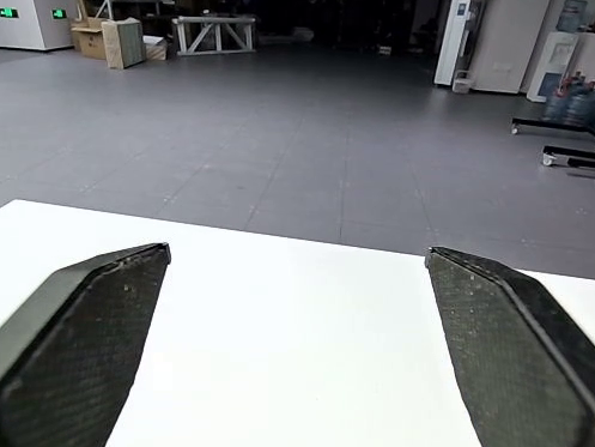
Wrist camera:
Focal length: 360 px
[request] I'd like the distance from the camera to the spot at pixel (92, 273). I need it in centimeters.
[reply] 6.8
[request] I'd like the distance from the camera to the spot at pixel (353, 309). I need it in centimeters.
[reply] 38.4
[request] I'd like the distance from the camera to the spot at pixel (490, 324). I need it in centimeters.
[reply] 6.9
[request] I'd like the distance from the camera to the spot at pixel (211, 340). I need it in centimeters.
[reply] 34.3
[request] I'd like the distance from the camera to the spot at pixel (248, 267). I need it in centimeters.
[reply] 43.6
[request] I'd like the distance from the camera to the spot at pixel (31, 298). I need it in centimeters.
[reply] 6.3
